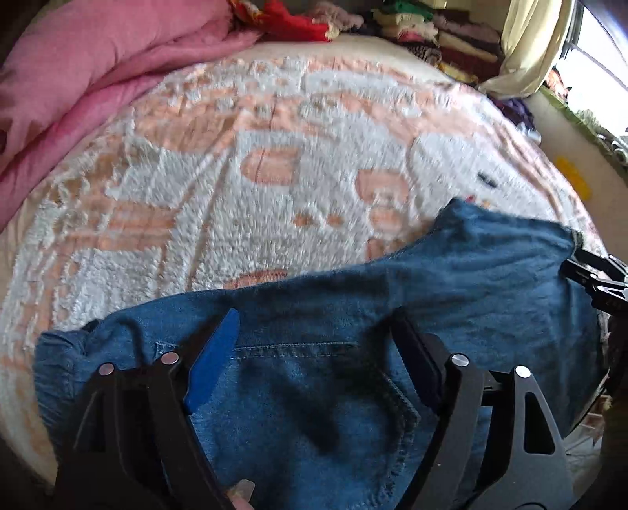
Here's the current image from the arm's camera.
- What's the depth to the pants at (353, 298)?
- 4.5 inches
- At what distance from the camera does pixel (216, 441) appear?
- 3.0 inches
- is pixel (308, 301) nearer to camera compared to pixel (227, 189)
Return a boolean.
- true
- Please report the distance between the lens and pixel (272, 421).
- 3.4 inches
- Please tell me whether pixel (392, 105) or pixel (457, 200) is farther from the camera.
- pixel (392, 105)
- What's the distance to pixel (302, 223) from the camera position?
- 6.2 inches
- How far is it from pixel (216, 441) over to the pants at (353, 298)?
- 3.8 inches
